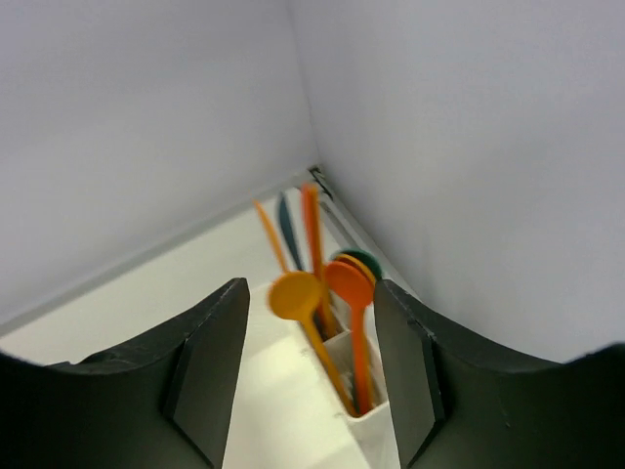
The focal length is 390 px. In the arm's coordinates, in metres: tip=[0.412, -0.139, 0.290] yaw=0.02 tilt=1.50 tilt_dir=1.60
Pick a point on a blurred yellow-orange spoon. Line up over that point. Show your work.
Blurred yellow-orange spoon: pixel (298, 298)
Where the gripper would land: (348, 402)
Gap right in the picture ≈ -0.028 m
Gap up in the picture ≈ 0.058 m
Picture right, in the arm's axes = (cos(yaw), sin(yaw)) = (cos(0.02), sin(0.02)) = (1.000, 0.020)
Picture up, in the arm's axes = (-sin(yaw), cos(yaw)) = (-0.020, 1.000)
Move = gap right × picture right + gap up × picture up = -0.028 × (1.000, 0.020) + 0.058 × (-0.020, 1.000) = (-0.029, 0.057) m
New position = tip + move = (0.412, -0.139) + (-0.029, 0.057) = (0.383, -0.082) m
Length of the move = √((-0.029)² + 0.057²) = 0.064 m
Already lined up (within 0.02 m)? 0.064 ≥ 0.02, so no
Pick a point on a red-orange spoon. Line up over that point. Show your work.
Red-orange spoon: pixel (352, 283)
Where the gripper would land: (348, 402)
Gap right in the picture ≈ 0.012 m
Gap up in the picture ≈ 0.059 m
Picture right, in the arm's axes = (cos(yaw), sin(yaw)) = (cos(0.02), sin(0.02)) = (1.000, 0.020)
Picture up, in the arm's axes = (-sin(yaw), cos(yaw)) = (-0.020, 1.000)
Move = gap right × picture right + gap up × picture up = 0.012 × (1.000, 0.020) + 0.059 × (-0.020, 1.000) = (0.011, 0.059) m
New position = tip + move = (0.412, -0.139) + (0.011, 0.059) = (0.423, -0.080) m
Length of the move = √(0.011² + 0.059²) = 0.060 m
Already lined up (within 0.02 m)? 0.060 ≥ 0.02, so no
